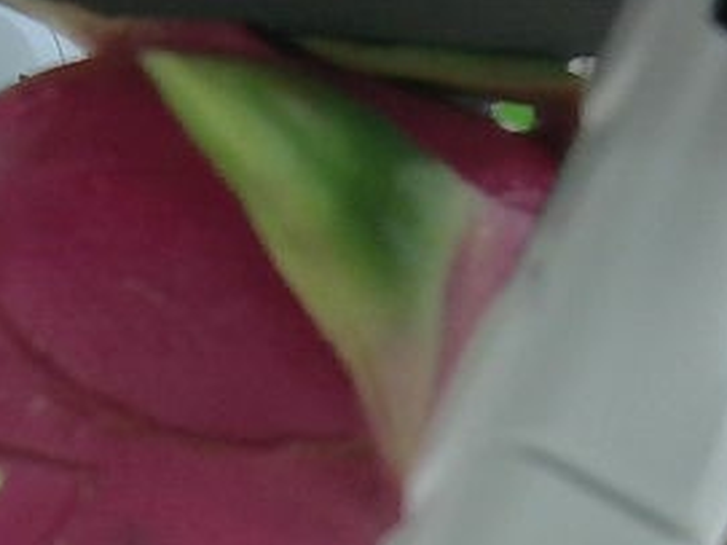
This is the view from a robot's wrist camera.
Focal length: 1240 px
Estimate how far from the lens the surface at (x=476, y=237) is. (Unit: mm) Answer in a sentence.
The range from the camera to the surface at (x=476, y=237) is 102 mm.
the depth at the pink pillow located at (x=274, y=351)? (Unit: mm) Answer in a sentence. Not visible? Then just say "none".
none
What's the z-distance of the surface at (x=291, y=463) from the camera? (Unit: mm) Answer in a sentence.
The camera is separated from the surface at (x=291, y=463) by 118 mm.
